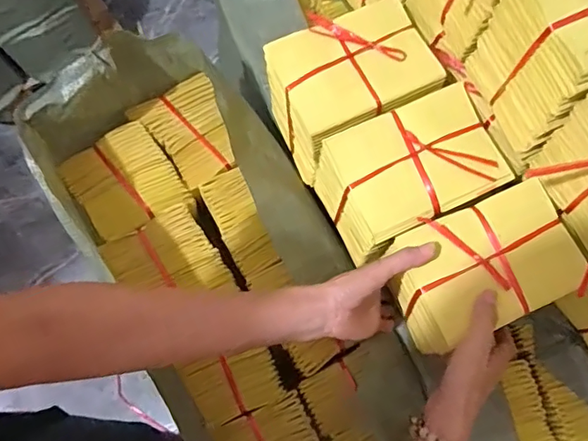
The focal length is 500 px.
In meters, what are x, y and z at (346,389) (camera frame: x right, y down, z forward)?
(0.061, 0.194, 0.557)

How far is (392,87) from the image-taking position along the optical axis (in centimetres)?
52.6

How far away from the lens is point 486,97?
0.514 metres

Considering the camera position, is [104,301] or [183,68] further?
[183,68]

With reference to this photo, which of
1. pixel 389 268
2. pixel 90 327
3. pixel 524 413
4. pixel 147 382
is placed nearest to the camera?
pixel 90 327

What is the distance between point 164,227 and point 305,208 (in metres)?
0.176

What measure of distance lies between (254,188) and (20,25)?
1.060 m

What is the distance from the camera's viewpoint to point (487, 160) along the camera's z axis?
49.3 cm

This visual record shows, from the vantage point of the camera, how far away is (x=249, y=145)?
0.603 m

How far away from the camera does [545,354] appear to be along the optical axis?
21.80 inches

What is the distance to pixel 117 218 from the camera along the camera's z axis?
63.7 centimetres

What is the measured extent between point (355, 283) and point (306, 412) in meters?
0.189

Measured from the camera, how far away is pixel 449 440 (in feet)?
1.237

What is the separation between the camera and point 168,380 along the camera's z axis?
56.2cm

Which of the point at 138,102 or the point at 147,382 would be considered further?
the point at 147,382

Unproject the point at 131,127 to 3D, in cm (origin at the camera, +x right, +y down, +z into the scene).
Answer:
(-20.6, -11.8, 66.7)

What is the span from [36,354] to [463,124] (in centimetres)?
42.3

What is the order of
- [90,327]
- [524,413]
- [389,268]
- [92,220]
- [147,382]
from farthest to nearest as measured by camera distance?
[147,382] > [92,220] > [524,413] > [389,268] > [90,327]

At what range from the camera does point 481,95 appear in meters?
0.524

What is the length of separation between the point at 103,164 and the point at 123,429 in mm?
480

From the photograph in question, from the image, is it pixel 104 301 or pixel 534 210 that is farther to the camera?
pixel 534 210

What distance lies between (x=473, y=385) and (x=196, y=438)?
31.5 centimetres

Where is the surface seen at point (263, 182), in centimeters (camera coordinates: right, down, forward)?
(-3.5, -4.4, 59.8)
